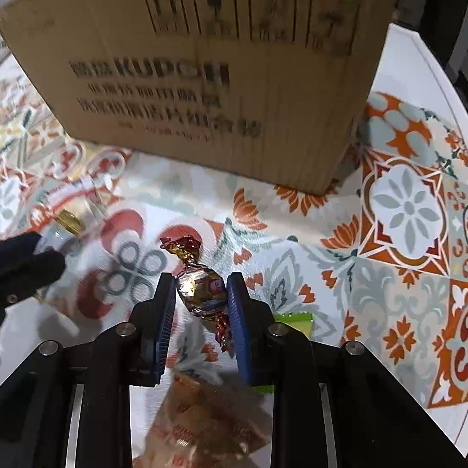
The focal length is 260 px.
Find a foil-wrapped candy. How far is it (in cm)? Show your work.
Position in the image: (200, 286)
Edge pixels: (182, 300), (221, 277)
Apparent size = √((221 - 182)² + (300 - 277)²) = 45 px
Actual size ≈ 2.1 cm
Depth = focal length · actual size / apparent size = 260 · 2.1 / 45 = 12.1 cm
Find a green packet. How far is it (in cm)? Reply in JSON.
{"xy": [298, 320], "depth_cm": 12.9}
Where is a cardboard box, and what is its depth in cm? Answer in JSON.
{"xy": [230, 52], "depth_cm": 9.2}
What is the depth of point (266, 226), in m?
0.16
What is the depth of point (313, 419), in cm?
4.1
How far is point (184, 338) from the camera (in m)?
0.14
